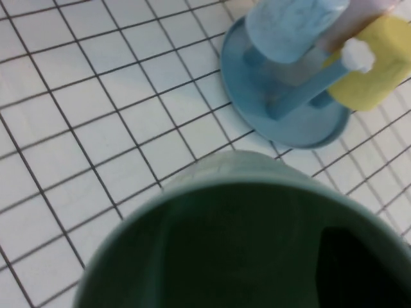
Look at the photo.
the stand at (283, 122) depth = 18.5 inches
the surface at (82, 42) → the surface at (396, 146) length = 16.6 inches
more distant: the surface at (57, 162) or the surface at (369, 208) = the surface at (369, 208)
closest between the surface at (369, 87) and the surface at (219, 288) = the surface at (219, 288)
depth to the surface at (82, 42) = 16.3 inches
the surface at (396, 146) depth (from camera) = 20.9 inches
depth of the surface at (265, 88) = 18.8 inches
